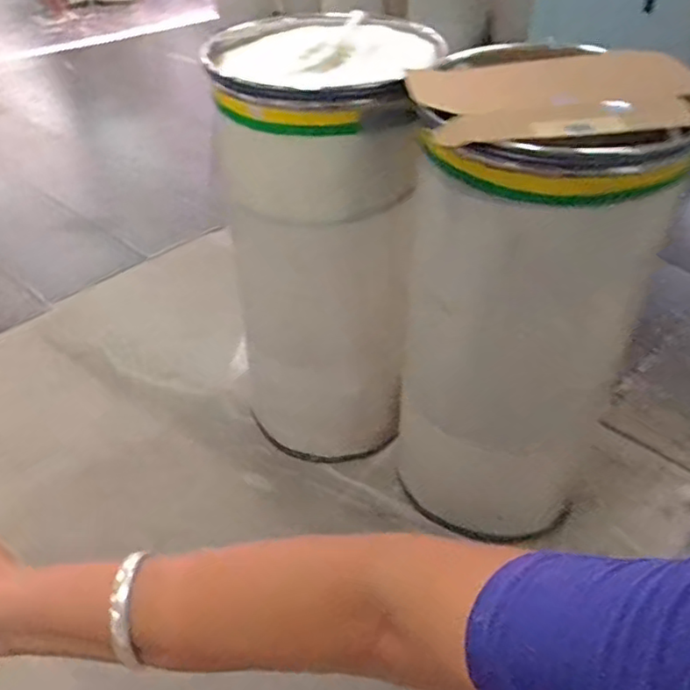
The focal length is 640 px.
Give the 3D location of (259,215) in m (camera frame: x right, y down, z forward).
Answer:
(-0.230, -0.346, 1.708)

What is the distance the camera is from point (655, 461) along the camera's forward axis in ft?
6.618

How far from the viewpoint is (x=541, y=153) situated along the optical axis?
3.244 feet

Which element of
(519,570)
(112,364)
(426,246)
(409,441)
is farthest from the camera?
(112,364)

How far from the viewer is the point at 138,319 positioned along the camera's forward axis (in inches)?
95.04

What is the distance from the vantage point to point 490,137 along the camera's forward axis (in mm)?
1059

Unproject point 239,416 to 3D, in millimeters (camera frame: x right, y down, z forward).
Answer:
(-350, 236, 2123)

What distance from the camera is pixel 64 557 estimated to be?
1.790 meters

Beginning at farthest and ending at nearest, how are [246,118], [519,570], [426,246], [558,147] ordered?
1. [426,246]
2. [246,118]
3. [558,147]
4. [519,570]

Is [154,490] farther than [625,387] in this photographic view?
No

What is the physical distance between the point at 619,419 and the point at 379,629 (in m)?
1.883

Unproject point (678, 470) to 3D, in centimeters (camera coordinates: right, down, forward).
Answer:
(102.9, 38.8, 197.9)

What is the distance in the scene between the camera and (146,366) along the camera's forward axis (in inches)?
90.10

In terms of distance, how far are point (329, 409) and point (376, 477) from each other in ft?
0.792

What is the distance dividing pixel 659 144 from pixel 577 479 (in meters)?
0.932

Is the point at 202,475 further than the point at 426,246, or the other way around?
the point at 202,475

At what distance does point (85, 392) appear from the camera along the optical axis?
7.610 ft

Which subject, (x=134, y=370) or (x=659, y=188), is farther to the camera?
(x=134, y=370)

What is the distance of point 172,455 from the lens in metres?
1.858

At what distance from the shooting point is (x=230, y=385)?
2.154 meters

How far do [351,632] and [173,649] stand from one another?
0.105 m

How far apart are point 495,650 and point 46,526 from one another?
1.801 meters

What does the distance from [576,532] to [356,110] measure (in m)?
1.183
